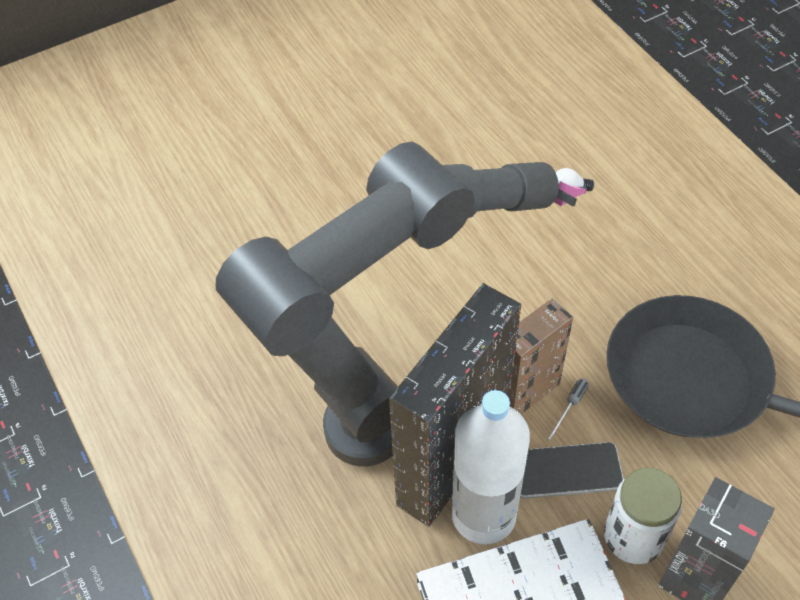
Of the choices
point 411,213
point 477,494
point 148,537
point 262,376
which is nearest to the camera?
point 411,213

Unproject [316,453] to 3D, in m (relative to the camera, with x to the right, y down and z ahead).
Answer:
(-0.119, 0.218, 1.487)

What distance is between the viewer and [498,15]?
2010 mm

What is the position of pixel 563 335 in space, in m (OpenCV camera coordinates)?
(0.221, 0.048, 1.416)

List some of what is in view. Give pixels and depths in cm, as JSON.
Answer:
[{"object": "pan", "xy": [693, 367], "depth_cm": 154.9}, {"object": "phone", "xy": [571, 470], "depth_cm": 145.4}]

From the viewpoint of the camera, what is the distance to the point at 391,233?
3.865 feet

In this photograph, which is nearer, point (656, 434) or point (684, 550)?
point (684, 550)

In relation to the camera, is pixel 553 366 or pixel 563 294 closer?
pixel 553 366

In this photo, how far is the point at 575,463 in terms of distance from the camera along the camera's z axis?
1460 millimetres

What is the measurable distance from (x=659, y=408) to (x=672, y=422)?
2.8 cm

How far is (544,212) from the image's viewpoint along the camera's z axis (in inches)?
68.07

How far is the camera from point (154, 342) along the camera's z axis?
160.1cm

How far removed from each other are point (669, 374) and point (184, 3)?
3.896 ft

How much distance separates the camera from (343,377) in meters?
1.277

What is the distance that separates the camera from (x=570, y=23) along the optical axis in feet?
6.535

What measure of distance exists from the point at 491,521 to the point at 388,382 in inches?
8.84

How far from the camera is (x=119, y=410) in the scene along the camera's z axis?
5.035ft

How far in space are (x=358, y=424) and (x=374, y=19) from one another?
37.55 inches
